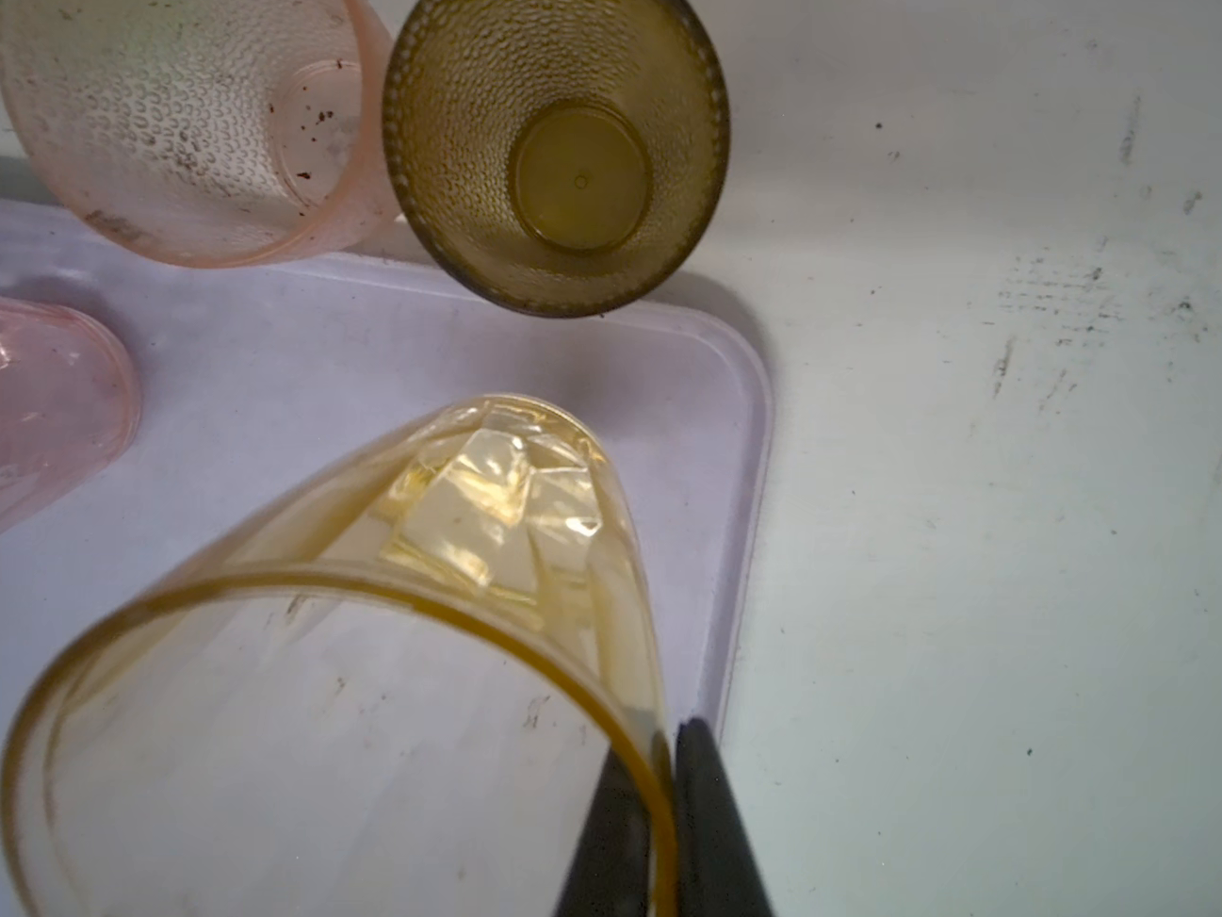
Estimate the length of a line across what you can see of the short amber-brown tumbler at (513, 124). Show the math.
Actual size ≈ 7.2 cm
Edge pixels: (382, 124), (728, 124)
Size in the image = 728 - 382 = 346 px
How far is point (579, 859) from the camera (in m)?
0.07
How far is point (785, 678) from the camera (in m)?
0.24
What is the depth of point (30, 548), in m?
0.22
